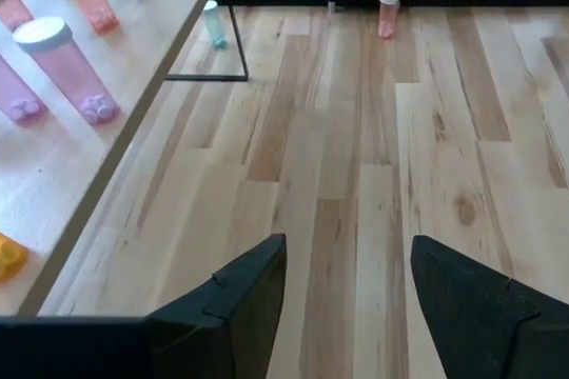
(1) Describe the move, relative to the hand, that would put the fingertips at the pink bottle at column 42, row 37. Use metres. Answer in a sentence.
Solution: Move the gripper 0.163 meters to the left, 0.072 meters up and 0.103 meters forward.
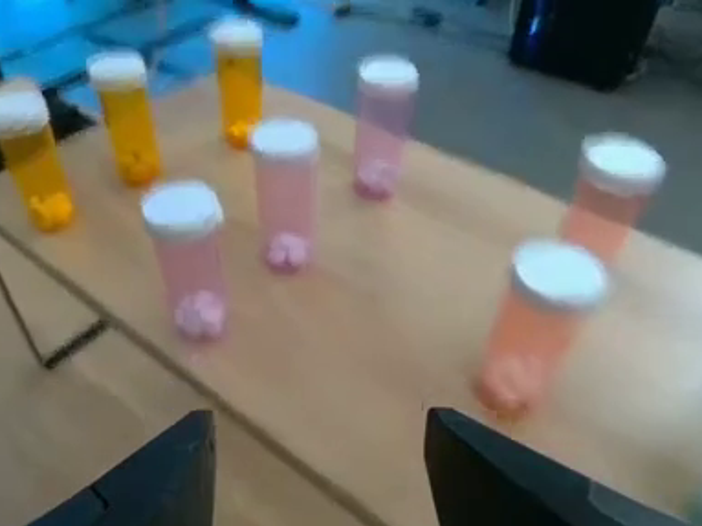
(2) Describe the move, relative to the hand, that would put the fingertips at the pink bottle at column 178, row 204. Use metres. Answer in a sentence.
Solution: Move the gripper 0.043 meters to the left, 0.025 meters up and 0.108 meters forward.
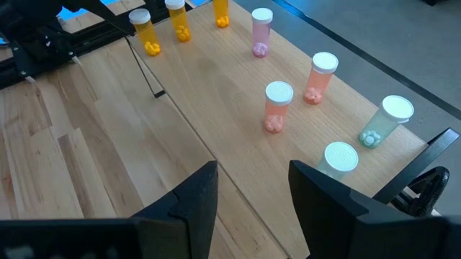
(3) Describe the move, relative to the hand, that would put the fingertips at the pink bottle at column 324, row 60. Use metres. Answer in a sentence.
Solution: Move the gripper 0.082 meters to the right, 0.039 meters up and 0.157 meters forward.
